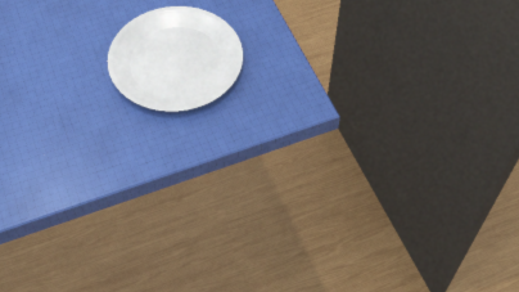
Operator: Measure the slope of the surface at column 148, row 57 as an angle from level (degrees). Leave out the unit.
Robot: 0
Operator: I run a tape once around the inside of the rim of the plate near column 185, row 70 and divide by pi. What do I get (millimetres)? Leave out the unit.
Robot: 170
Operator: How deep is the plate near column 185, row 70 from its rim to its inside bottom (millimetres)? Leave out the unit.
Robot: 11
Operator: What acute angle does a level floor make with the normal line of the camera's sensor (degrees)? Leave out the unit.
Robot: 57
